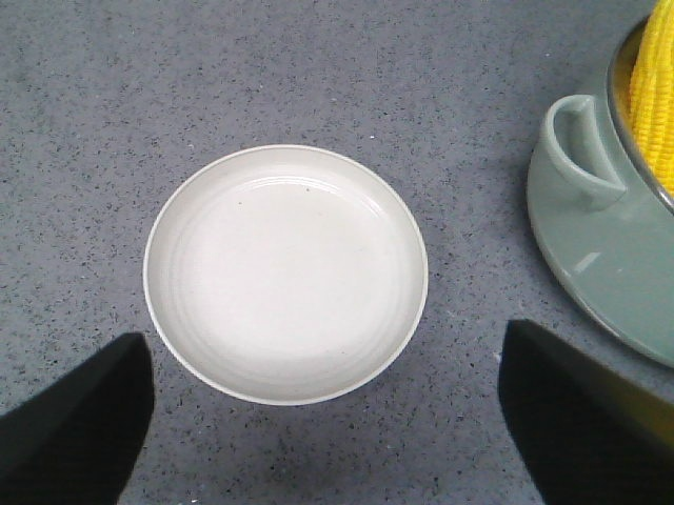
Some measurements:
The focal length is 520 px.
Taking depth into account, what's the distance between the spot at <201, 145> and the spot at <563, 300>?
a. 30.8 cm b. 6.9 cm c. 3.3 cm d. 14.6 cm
a.
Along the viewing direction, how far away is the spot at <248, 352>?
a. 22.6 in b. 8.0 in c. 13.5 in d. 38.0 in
c.
